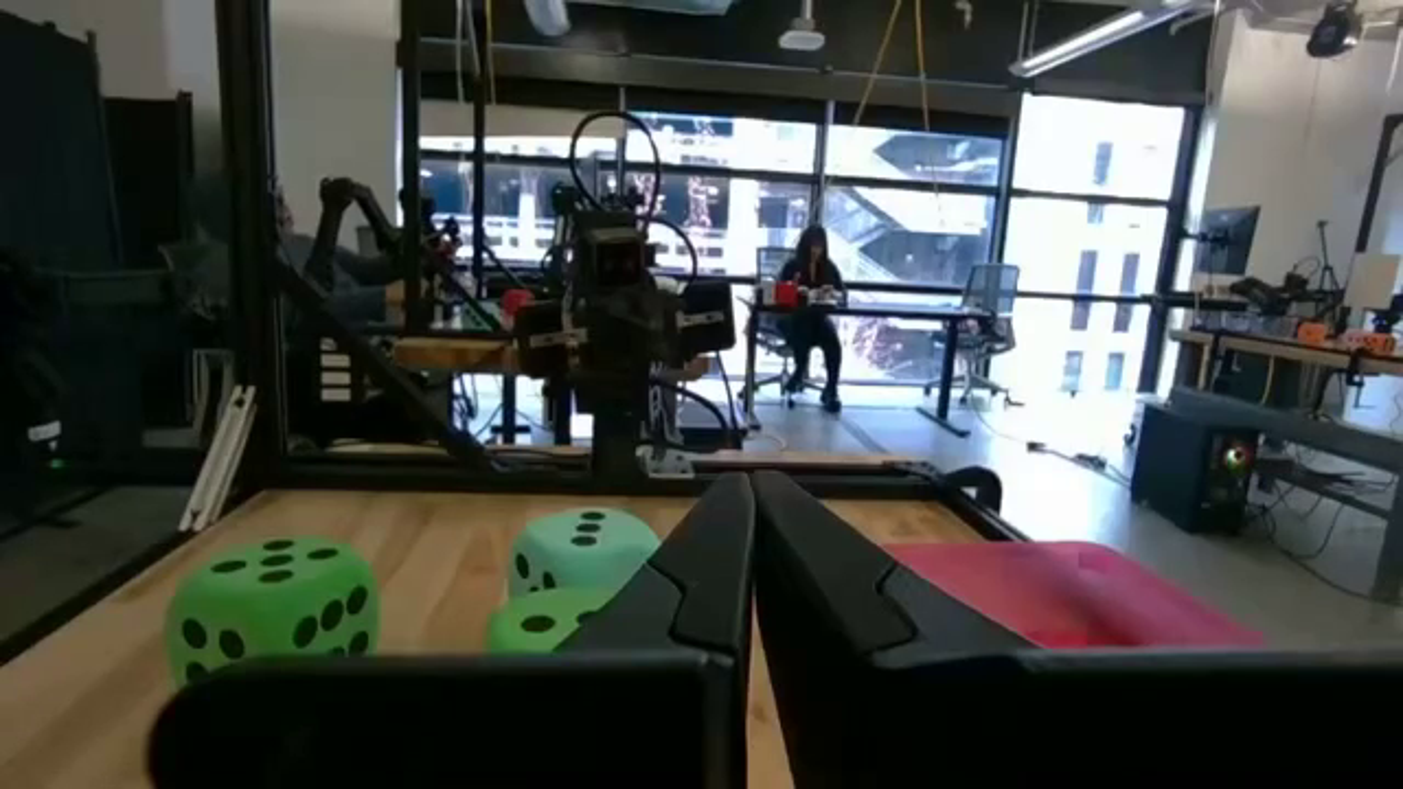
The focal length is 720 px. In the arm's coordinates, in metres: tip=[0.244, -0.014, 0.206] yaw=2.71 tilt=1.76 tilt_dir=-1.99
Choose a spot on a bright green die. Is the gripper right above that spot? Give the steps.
Bright green die: pixel (279, 599)
Where the gripper would land: below the image
Error right in the image ≈ -0.228 m
Error up in the image ≈ 0.243 m
Image right, in the arm's axes = (cos(yaw), sin(yaw)) = (cos(2.71), sin(2.71)) = (-0.908, 0.418)
Image up, in the arm's axes = (-sin(yaw), cos(yaw)) = (-0.418, -0.908)
Move = error right × image right + error up × image up = -0.228 × (-0.908, 0.418) + 0.243 × (-0.418, -0.908) = (0.105, -0.316) m
Target = tip + move = (0.244, -0.014) + (0.105, -0.316) = (0.349, -0.330) m
Length of the move = √(0.105² + (-0.316)²) = 0.333 m
Lined up (within 0.02 m)? 0.333 ≥ 0.02, so no
